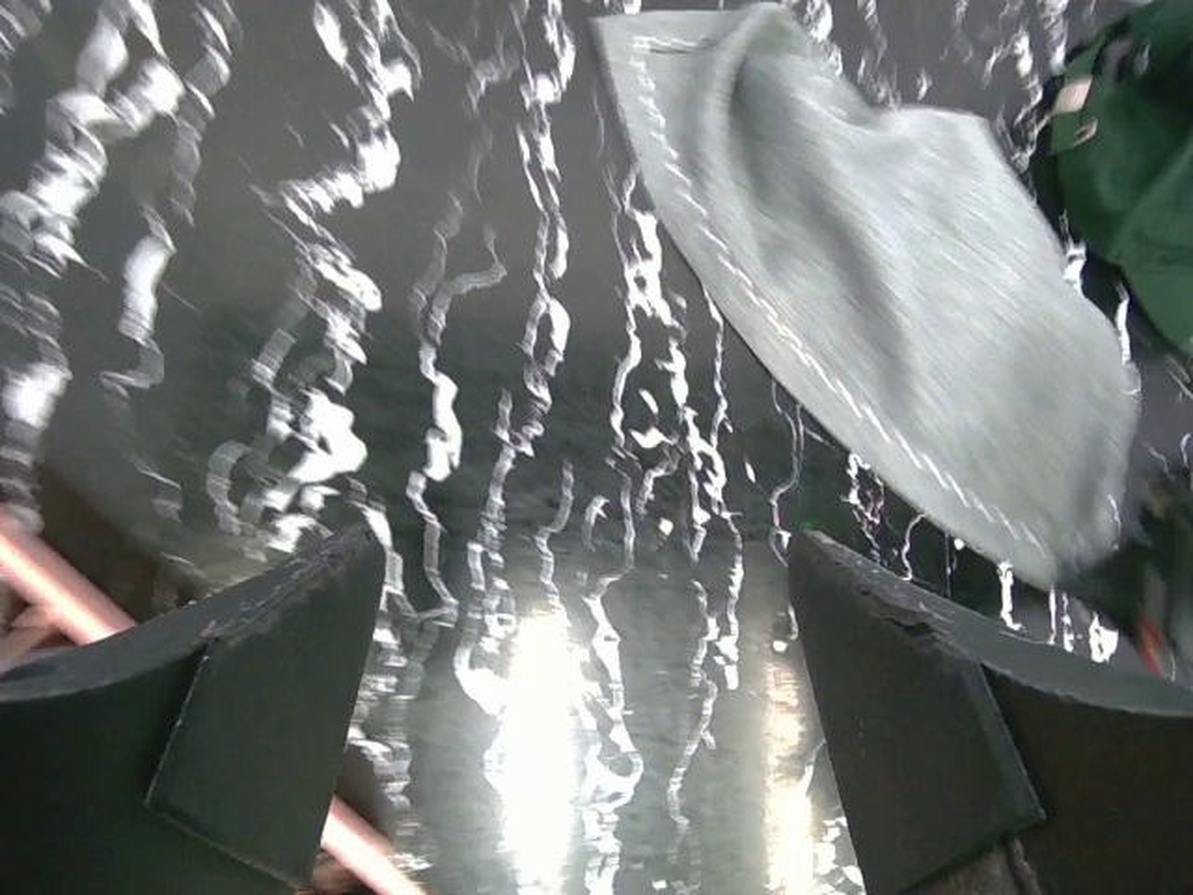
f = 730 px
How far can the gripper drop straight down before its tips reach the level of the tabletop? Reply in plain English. I'd estimate 21.8 centimetres.
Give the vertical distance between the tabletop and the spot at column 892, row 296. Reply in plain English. It's 1.6 centimetres up.
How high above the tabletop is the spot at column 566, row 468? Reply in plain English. It's 0.0 centimetres up.
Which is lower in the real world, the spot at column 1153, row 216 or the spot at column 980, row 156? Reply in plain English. The spot at column 980, row 156 is lower.
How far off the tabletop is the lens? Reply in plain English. It's 36.3 centimetres up.
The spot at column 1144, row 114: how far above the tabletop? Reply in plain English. It's 4.6 centimetres up.
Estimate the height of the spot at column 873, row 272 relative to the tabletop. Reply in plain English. Its height is 1.7 centimetres.
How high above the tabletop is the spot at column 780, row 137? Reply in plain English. Its height is 1.9 centimetres.
